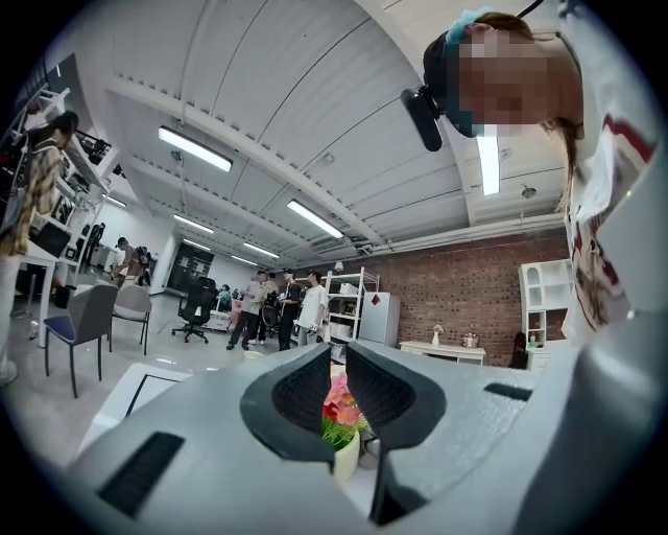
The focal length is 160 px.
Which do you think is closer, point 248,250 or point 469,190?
point 469,190

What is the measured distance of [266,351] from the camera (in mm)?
2858

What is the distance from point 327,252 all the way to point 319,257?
815 mm

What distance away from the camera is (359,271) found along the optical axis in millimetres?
4125

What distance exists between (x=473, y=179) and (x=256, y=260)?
21.651 ft

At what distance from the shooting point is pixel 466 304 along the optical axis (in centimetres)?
220.7

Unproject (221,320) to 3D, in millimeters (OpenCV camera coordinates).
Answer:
(-2782, 1320, 3228)

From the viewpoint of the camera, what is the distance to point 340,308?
3.93 meters

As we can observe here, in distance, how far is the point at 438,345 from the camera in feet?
7.26

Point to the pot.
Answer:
[346,461]

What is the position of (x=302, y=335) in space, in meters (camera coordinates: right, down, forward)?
(-0.557, 1.137, 2.406)

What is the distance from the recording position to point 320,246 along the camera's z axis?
4385mm

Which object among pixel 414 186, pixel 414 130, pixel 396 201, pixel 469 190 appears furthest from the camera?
pixel 396 201

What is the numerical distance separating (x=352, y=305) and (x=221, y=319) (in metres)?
3.15

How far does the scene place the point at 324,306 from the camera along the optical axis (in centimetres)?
240.6

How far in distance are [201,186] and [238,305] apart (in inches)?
122.74

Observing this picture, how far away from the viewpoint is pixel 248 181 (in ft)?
8.17
